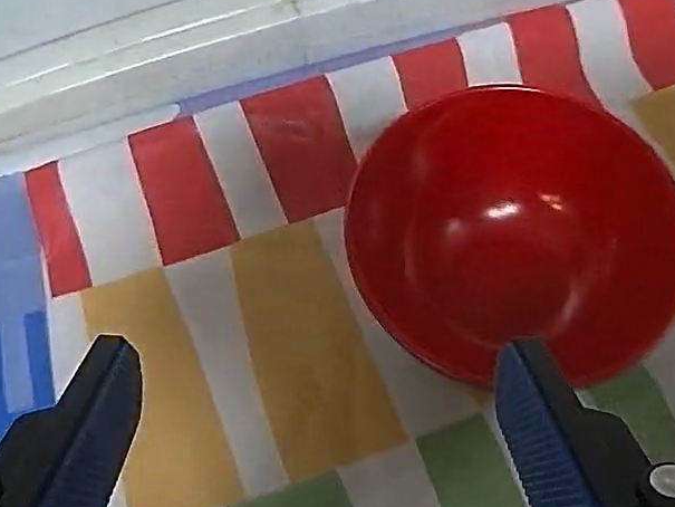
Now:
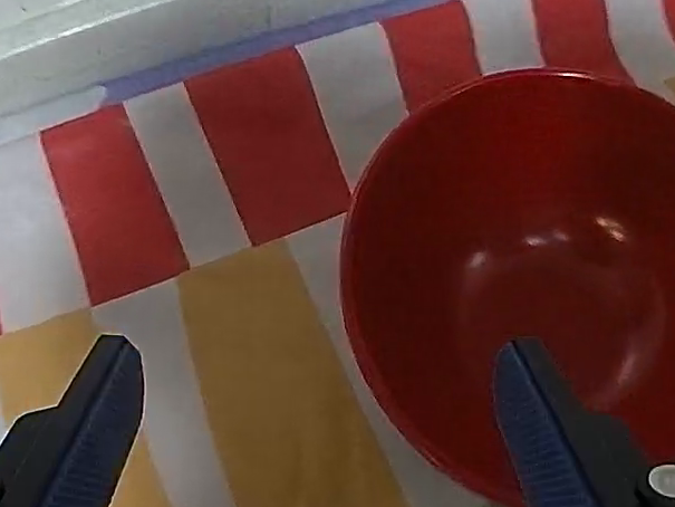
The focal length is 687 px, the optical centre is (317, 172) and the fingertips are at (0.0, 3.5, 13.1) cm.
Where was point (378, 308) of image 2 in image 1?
[377, 263]
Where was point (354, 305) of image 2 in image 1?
[358, 261]
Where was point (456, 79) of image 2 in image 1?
[443, 94]
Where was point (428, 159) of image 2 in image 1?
[413, 151]
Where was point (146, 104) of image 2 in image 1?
[210, 117]
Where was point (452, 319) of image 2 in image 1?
[431, 269]
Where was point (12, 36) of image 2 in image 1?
[106, 62]
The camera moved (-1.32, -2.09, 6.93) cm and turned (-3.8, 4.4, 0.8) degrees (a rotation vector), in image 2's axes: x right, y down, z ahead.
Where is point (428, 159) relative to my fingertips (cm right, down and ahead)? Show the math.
Match in image 1: (413, 151)
Lens distortion: small
With the camera's turn undone = (413, 151) rotated by (3.8, -4.4, -0.8) degrees = (359, 105)
Parallax in x = 359 - 428 = -69 px
Pixels from centre = 359 - 317 = 42 px
Depth = (focal length · move right - pixels from centre · move ahead) / parallax = (687 · (-1.32) - 42 · 6.93) / (-69) = (-906.84 - 291.06) / (-69) = -1197.9 / (-69) = 17.4 cm
Right of the camera = (x - centre x) · depth / focal length = (428 - 317) · 17.4 / 687 = 2.8 cm
Down from the camera = (y - centre y) · depth / focal length = (159 - 172) · 17.4 / 687 = -0.3 cm
Offset = (right, down, depth) - fingertips = (2.8, -0.3, 17.4) - (0.0, 3.5, 13.1) = (2.8, -3.8, 4.3) cm
Between the fingers? no
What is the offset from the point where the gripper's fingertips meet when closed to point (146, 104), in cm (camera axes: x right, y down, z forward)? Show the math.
Match in image 1: (210, 117)
Lens distortion: small
With the camera's turn undone = (210, 117) rotated by (3.8, -4.4, -0.8) degrees = (153, 72)
Parallax in y = 72 - 104 = -32 px
Pixels from centre = 72 - 172 = -100 px
Depth = (focal length · move down - pixels from centre · move ahead) / parallax = (687 · (-2.09) - (-100) · 6.93) / (-32) = (-1435.83 - (-693)) / (-32) = -742.83 / (-32) = 23.2 cm
Right of the camera ≈ -6.0 cm
Down from the camera ≈ -2.4 cm
Offset = (right, down, depth) - fingertips = (-6.0, -2.4, 23.2) - (0.0, 3.5, 13.1) = (-6.0, -5.9, 10.1) cm
Between the fingers? no
